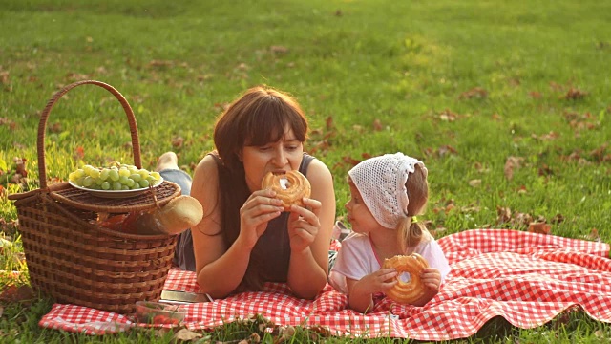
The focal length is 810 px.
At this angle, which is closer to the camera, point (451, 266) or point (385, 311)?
point (385, 311)

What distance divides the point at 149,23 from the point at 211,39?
202 cm

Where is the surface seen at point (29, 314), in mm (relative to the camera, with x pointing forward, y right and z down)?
(3580, -1215, 627)

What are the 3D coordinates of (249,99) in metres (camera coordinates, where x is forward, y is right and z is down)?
(3.85, -0.26, -0.34)

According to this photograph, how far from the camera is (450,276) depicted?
4496 millimetres

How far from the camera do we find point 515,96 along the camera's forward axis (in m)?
9.46

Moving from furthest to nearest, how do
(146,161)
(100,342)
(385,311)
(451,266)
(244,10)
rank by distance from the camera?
1. (244,10)
2. (146,161)
3. (451,266)
4. (385,311)
5. (100,342)

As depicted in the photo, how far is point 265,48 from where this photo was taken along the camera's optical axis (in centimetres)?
1237

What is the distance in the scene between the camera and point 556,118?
848 centimetres

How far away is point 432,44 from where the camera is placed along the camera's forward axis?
41.2ft

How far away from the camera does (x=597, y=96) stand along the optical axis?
30.8 feet

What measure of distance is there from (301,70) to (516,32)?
5028mm

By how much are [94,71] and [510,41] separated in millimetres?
6713

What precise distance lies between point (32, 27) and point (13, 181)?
27.9 ft

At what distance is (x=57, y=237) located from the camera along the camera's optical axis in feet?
11.7

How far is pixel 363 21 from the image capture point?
14.8 m

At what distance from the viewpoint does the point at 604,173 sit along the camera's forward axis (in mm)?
6609

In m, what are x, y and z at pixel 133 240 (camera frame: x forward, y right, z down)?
(3.59, -0.76, 0.30)

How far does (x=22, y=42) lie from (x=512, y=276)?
9.29 metres

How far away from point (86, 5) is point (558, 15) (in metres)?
9.59

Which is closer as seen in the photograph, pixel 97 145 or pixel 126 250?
pixel 126 250

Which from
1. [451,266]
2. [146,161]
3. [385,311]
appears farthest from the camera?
[146,161]

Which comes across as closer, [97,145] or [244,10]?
[97,145]
